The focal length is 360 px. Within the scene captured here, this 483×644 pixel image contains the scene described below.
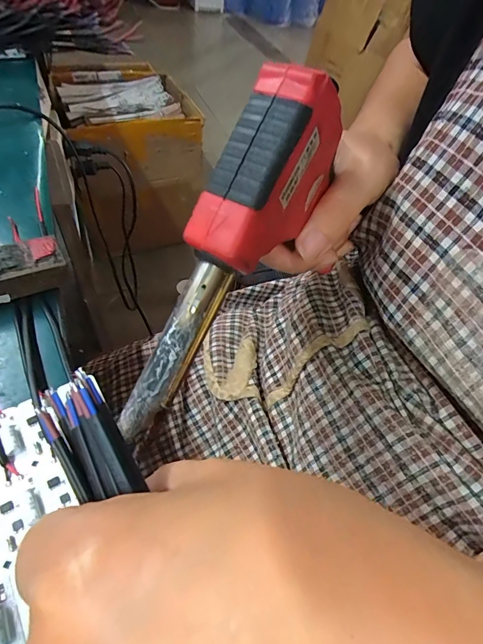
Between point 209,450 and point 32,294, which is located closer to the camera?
point 32,294

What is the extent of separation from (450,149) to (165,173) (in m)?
1.076

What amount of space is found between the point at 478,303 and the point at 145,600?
16.0cm

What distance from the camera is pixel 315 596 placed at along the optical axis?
0.250 ft

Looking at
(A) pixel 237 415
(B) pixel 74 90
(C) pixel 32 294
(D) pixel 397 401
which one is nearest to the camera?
(D) pixel 397 401

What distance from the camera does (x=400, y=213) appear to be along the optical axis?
184 mm

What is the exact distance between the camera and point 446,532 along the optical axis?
180 mm

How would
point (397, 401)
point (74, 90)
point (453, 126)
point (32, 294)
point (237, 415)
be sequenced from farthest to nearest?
point (74, 90) → point (237, 415) → point (32, 294) → point (397, 401) → point (453, 126)

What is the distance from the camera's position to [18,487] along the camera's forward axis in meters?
0.164

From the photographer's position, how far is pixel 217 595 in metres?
0.074

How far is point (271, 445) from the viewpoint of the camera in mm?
242

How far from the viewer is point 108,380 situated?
1.068 ft

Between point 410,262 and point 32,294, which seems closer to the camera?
point 410,262

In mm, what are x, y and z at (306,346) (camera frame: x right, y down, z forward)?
(45, 17, 248)

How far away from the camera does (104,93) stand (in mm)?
1049

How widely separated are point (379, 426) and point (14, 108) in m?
0.446

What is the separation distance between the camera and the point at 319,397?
0.232 metres

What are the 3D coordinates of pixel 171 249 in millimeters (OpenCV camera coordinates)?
(-258, -266, 1315)

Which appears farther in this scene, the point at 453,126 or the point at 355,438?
the point at 355,438

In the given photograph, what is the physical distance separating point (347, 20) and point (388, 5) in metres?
0.143

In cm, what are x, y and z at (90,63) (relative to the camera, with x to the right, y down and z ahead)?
(-51.7, -88.7, 122.3)

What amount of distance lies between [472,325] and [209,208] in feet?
0.409

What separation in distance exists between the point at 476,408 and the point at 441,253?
0.072 meters
